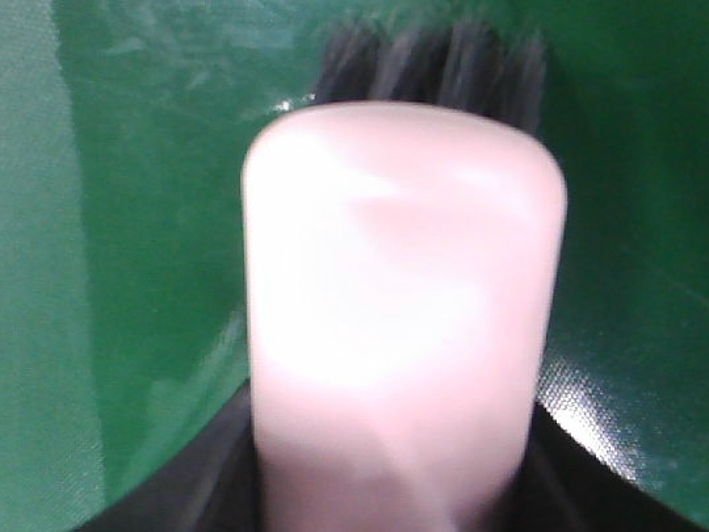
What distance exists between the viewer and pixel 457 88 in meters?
0.115

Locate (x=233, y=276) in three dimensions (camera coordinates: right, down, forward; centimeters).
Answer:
(-2.7, 0.2, 14.5)

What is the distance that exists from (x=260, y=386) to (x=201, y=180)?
0.169 ft

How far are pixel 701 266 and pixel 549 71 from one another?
4.9 centimetres

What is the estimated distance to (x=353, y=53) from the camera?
11.7 cm

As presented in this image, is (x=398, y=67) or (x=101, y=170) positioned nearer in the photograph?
(x=398, y=67)

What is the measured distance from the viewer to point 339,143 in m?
0.087

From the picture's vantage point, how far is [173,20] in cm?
12.1

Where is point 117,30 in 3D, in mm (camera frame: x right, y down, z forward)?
(-44, -44, 123)

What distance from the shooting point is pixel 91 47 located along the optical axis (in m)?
0.126

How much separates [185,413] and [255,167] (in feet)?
0.312

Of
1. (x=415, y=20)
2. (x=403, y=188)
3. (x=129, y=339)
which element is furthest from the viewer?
(x=129, y=339)

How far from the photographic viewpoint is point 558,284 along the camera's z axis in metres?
0.134

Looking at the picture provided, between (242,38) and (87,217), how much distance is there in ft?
0.177

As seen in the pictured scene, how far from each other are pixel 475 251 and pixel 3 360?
13.4 centimetres

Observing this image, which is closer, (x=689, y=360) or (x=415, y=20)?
(x=415, y=20)

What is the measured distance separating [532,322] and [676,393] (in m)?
0.066

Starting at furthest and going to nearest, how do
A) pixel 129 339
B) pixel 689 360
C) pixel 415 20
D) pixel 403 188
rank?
1. pixel 129 339
2. pixel 689 360
3. pixel 415 20
4. pixel 403 188

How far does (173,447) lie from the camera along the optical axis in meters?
0.175

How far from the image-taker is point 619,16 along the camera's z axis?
109 millimetres

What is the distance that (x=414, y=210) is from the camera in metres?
0.085

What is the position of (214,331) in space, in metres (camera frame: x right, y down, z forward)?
(-0.033, 0.015, 0.154)
